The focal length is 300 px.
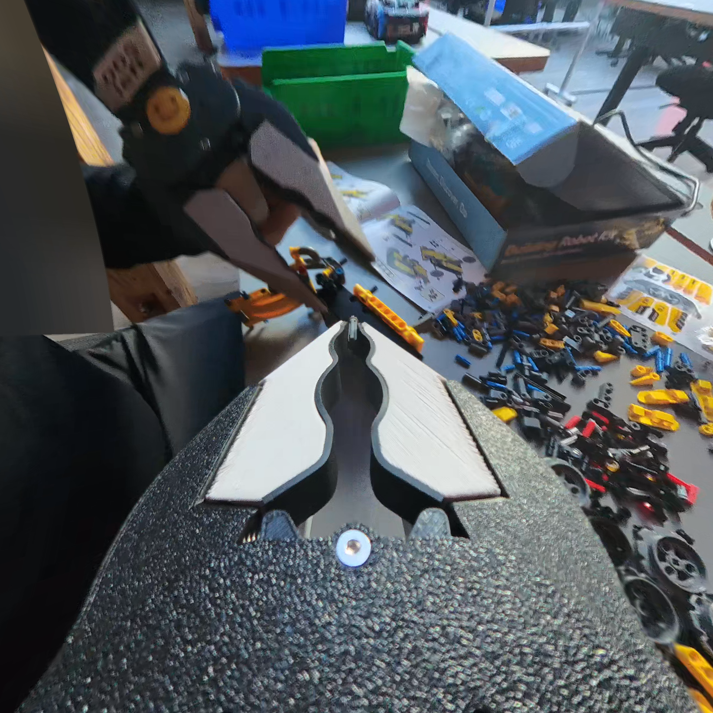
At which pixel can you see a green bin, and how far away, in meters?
[339,96], 0.489 meters

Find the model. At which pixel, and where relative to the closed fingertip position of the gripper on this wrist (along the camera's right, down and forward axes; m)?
[386, 316], offset (0.023, -0.017, 0.081)

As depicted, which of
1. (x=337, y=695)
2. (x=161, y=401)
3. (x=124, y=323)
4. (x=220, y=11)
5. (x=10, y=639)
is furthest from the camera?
(x=124, y=323)

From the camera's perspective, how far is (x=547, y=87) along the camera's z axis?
2.799 metres

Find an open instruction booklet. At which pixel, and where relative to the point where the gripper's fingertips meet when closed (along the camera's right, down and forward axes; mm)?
[416, 250], offset (78, -121, 230)

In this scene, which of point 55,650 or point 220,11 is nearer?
point 55,650

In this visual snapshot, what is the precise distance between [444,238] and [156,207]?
0.333 meters

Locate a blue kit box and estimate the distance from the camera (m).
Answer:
(540, 162), 0.265 m

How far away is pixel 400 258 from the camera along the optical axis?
0.374m

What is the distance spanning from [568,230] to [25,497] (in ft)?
1.723

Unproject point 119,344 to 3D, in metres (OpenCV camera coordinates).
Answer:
(-0.318, -0.016, 0.401)

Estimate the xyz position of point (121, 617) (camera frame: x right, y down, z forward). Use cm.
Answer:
(-3.6, 4.1, 4.6)

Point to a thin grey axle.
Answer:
[352,326]

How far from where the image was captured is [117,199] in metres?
0.275

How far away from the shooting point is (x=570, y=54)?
3299mm

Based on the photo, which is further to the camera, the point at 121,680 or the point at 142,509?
the point at 142,509

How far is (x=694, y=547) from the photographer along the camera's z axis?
0.677ft

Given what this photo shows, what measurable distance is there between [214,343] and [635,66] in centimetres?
279.8

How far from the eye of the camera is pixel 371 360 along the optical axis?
10.7cm

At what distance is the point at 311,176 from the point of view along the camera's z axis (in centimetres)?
17.2

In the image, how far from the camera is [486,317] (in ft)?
1.030

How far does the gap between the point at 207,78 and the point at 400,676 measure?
0.257 metres
